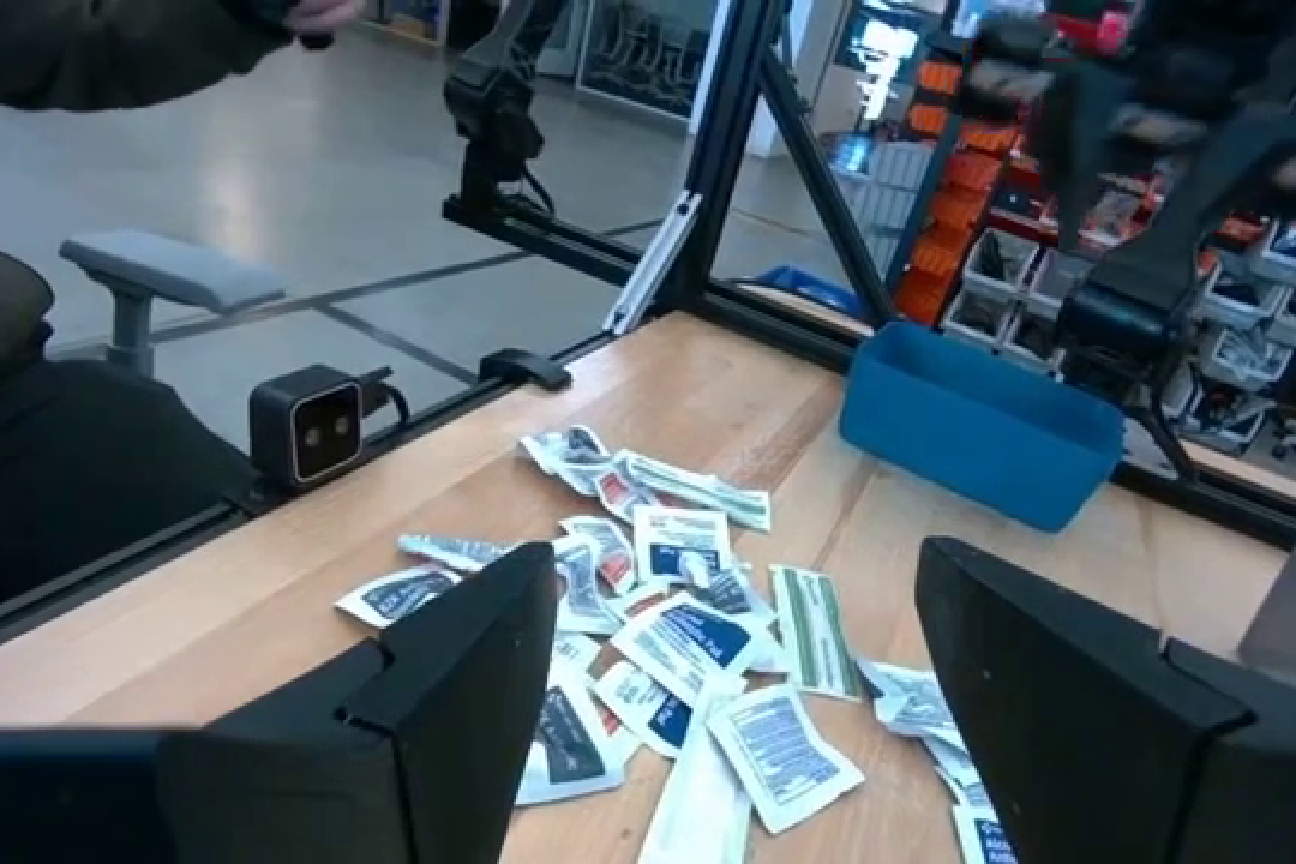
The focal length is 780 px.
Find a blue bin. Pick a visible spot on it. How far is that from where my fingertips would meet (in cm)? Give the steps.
Where the fingertips would meet: pixel (736, 565), depth ≈ 10.9 cm
Blue bin: pixel (956, 416), depth ≈ 52.7 cm
Forward = object depth - fingertip depth = 52.7 - 10.9 = 41.8 cm
Right of the fingertips ≈ 19.1 cm
Down from the fingertips ≈ -3.0 cm
Distance = sqrt(forward^2 + right^2 + down^2) = sqrt(41.8^2 + 19.1^2 + (-3.0)^2) = 46.1 cm
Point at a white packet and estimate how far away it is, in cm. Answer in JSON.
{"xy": [790, 766], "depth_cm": 30.3}
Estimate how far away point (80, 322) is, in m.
1.87
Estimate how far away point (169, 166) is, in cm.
321.6
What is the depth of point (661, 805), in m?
0.28
